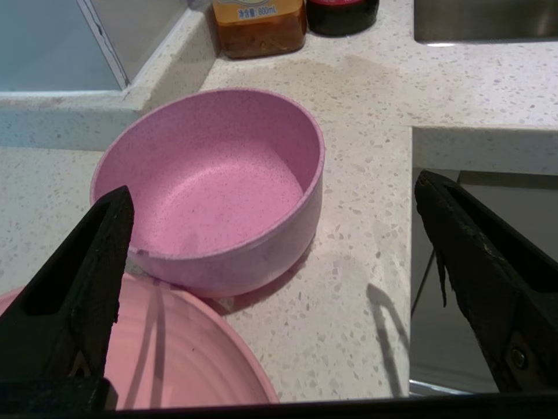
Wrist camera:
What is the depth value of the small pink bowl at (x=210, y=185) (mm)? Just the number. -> 233
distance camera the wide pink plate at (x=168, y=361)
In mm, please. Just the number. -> 166
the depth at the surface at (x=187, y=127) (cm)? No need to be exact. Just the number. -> 22
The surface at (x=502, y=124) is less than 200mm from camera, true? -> No.
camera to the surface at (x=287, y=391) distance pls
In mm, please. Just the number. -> 161
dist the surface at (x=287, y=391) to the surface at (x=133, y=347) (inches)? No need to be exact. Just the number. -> 3
